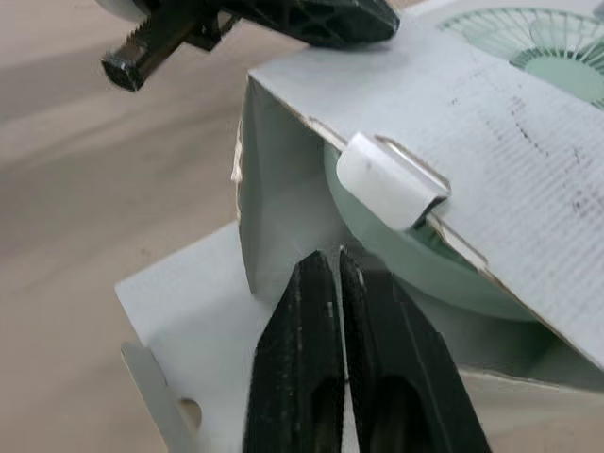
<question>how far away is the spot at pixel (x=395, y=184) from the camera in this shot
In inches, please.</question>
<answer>4.0 inches from the camera.</answer>
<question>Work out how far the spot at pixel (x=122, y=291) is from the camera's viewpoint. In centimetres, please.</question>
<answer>That's 17.1 centimetres.</answer>
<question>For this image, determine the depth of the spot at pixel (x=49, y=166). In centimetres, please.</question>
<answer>The spot at pixel (x=49, y=166) sits about 21.7 centimetres away.</answer>
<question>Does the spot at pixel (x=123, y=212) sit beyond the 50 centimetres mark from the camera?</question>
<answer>No.</answer>
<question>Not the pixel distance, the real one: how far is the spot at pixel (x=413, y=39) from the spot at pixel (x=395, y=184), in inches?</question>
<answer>3.4 inches</answer>
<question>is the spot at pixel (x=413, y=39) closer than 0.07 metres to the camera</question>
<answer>No.</answer>
